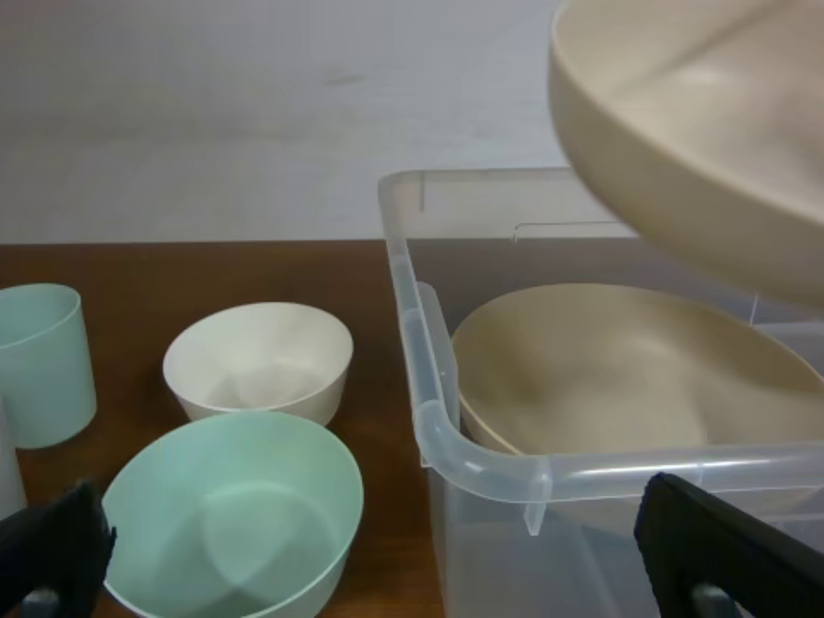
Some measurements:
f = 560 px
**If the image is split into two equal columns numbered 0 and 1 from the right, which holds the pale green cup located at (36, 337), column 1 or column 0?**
Column 1

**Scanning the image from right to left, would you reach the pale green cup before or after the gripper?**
After

